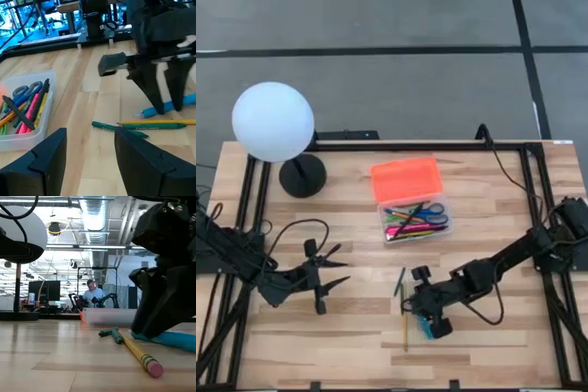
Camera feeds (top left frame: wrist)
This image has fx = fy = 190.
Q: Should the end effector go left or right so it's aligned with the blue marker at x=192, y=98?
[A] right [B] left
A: A
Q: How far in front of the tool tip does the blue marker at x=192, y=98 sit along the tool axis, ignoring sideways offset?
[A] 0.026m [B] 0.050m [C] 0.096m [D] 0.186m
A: D
